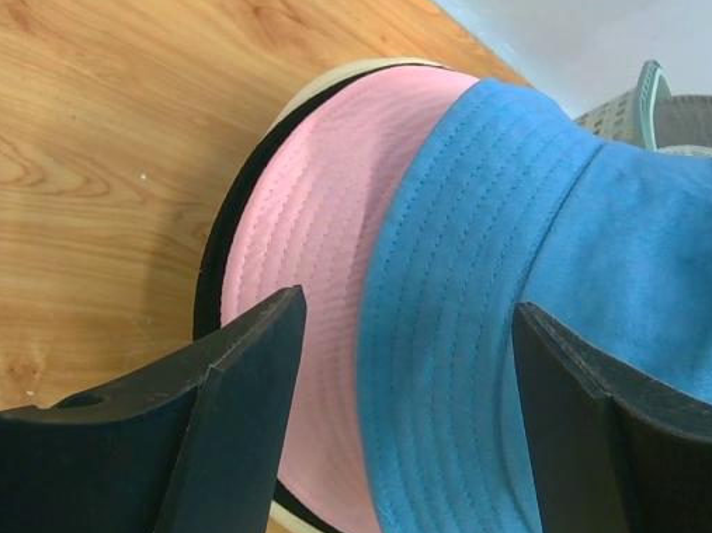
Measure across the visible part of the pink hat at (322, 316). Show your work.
Physical span: about 17.9 cm
Edge pixels: (288, 490), (370, 73)
Span in pixels = sqrt((370 - 288)^2 + (490 - 73)^2) = 425 px
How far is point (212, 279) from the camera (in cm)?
20.3
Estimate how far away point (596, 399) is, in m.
0.081
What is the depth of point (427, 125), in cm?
22.3
